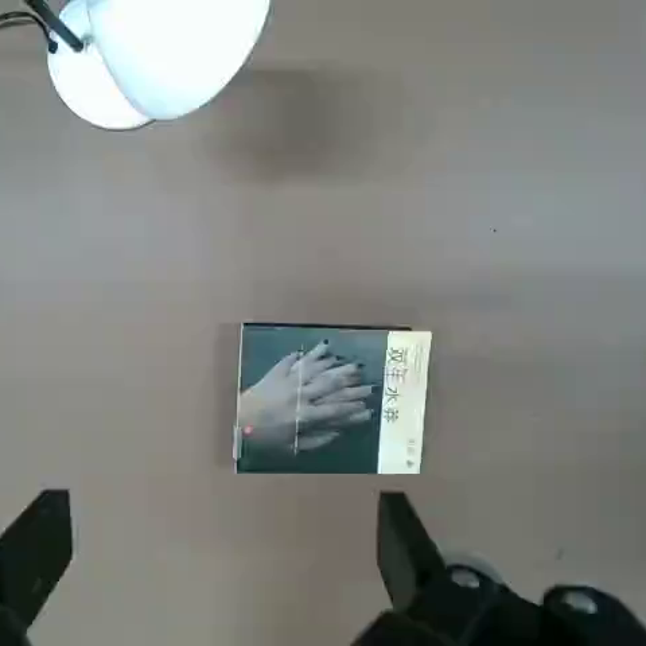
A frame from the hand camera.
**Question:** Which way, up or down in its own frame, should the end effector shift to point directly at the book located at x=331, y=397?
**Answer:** Down

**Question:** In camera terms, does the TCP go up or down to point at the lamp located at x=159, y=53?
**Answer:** Up

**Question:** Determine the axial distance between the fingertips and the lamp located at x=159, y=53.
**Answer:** 141 millimetres

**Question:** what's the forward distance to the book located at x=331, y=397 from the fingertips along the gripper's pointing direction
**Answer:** 410 millimetres

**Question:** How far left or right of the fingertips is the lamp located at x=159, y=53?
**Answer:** Left: 45 millimetres

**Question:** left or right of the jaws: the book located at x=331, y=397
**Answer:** Right

